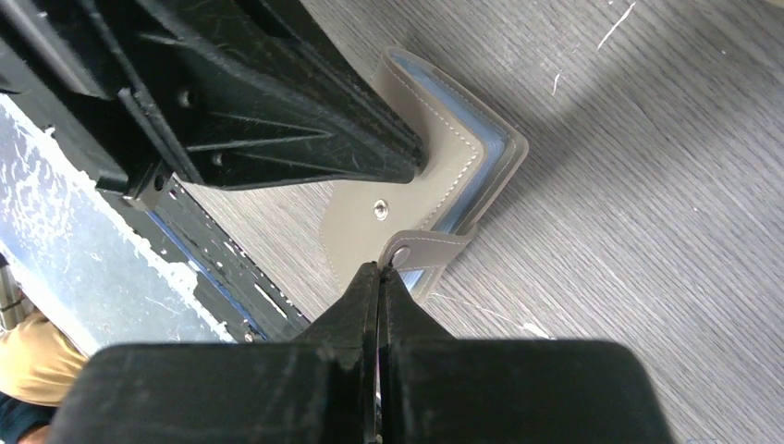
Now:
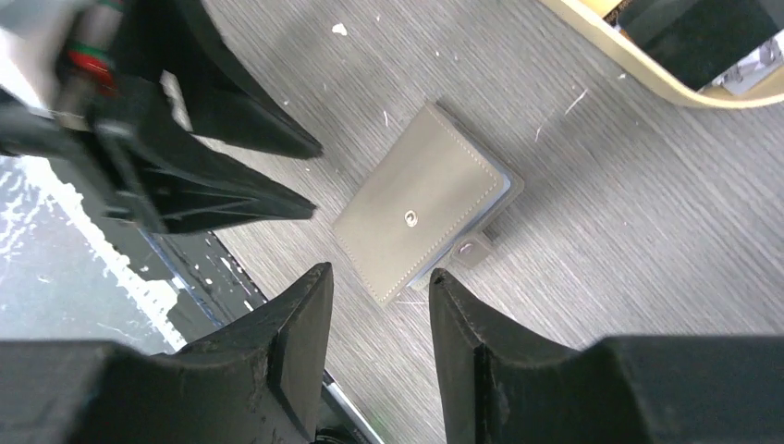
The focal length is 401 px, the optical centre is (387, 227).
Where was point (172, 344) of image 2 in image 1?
[205, 320]
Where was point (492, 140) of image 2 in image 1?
[490, 96]
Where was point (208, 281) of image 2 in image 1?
[219, 264]
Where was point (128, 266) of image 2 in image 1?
[151, 249]
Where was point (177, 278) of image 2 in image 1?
[191, 261]
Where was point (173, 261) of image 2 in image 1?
[185, 244]
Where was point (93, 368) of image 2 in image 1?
on the gripper
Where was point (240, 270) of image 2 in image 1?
[244, 255]
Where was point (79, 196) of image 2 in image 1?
[95, 183]
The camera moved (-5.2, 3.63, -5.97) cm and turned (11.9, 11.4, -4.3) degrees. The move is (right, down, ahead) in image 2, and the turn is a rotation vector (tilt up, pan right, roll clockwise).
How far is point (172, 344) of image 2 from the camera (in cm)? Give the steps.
In image 1: (205, 320)
Lens distortion: small
Corrected for the turn = (205, 320) rotated by (-11.9, -11.4, 4.3) degrees = (66, 412)
Shift in x = 66 − 172 = -106 px
Pixels from centre = 66 − 387 = -321 px
Depth = (focal length × move right − pixels from centre × move ahead) / shift = (401 × (-5.2) − (-321) × (-5.97)) / (-106) = (-2085.2 − 1916.37) / (-106) = -4001.57 / (-106) = 37.8 cm
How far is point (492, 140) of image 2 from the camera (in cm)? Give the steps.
In image 1: (490, 96)
Lens distortion: small
Corrected for the turn = (490, 96) rotated by (-11.9, -11.4, 4.3) degrees = (411, 191)
Shift in x = 411 − 492 = -81 px
Pixels from centre = 411 − 387 = 24 px
Depth = (focal length × move right − pixels from centre × move ahead) / shift = (401 × (-5.2) − 24 × (-5.97)) / (-81) = (-2085.2 − (-143.28)) / (-81) = -1941.92 / (-81) = 24.0 cm
